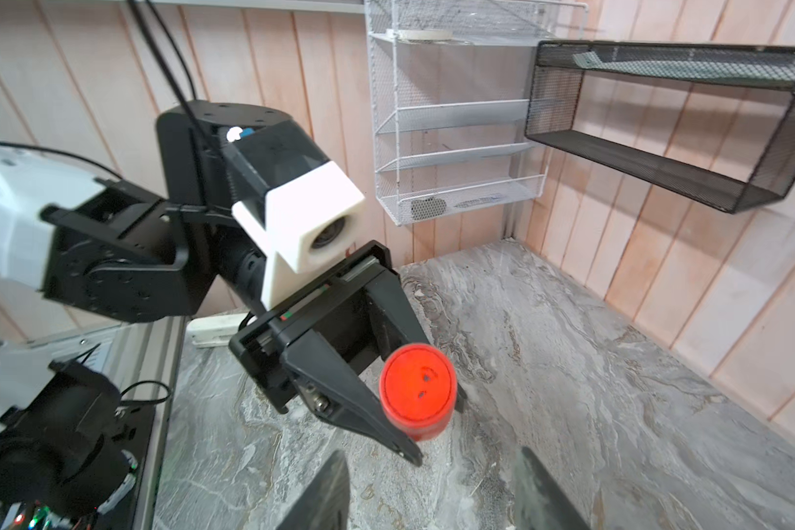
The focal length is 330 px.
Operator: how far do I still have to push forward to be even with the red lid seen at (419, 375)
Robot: about 45 millimeters
